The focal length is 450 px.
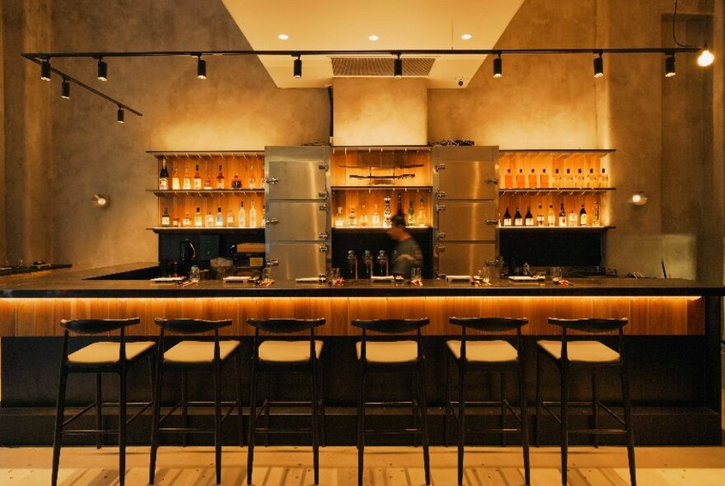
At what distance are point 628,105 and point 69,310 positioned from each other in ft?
21.3

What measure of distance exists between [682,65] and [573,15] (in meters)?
1.59

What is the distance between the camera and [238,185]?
5.66 meters

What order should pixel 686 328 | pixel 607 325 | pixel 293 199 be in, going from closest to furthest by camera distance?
pixel 607 325
pixel 686 328
pixel 293 199

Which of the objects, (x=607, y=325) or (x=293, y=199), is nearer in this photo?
(x=607, y=325)

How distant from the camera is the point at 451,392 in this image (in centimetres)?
331

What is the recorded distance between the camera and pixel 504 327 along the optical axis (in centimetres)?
266

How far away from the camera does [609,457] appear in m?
3.12

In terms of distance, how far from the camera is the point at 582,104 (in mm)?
6051

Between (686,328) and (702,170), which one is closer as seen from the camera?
(686,328)

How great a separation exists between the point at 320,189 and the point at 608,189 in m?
3.57

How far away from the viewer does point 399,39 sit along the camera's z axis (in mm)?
4535

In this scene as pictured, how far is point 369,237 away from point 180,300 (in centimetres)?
306

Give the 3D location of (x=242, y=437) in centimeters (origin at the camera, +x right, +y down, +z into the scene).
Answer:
(-87, 141, 323)

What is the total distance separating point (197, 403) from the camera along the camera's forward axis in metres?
3.09

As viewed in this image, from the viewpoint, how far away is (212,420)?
3.30 metres

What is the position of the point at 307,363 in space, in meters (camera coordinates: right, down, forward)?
(-0.33, 0.73, 2.70)

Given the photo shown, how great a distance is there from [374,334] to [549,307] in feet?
4.27

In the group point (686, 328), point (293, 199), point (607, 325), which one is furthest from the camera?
point (293, 199)

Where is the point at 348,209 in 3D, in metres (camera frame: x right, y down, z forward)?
(-0.17, -0.43, 5.71)

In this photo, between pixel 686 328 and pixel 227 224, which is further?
pixel 227 224

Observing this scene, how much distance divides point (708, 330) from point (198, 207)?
5.47 meters

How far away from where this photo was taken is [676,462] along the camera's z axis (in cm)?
306
